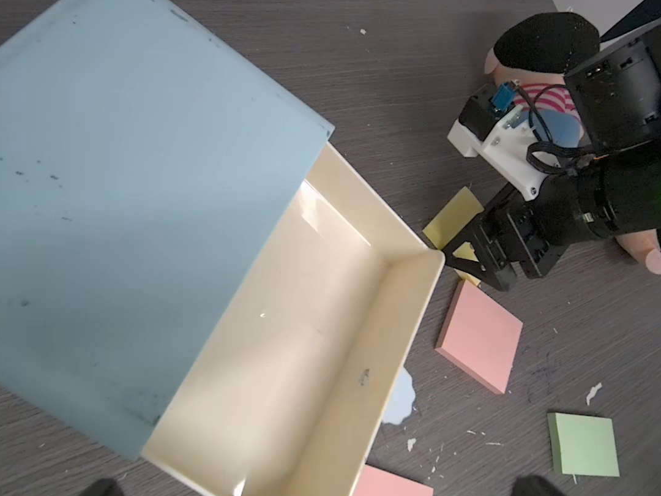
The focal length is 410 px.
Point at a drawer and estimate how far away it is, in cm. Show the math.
Position in the image: (69, 171)
Edge pixels: (45, 411), (248, 60)
Size in the image = sqrt((248 - 45)^2 + (411 - 60)^2) = 405 px
Physical size: about 16.6 cm
Distance from the camera = focal length * physical size / size in the image = 410 * 16.6 / 405 = 16.8 cm
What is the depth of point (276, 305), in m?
0.273
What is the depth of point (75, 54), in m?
0.173
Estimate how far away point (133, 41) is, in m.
0.184
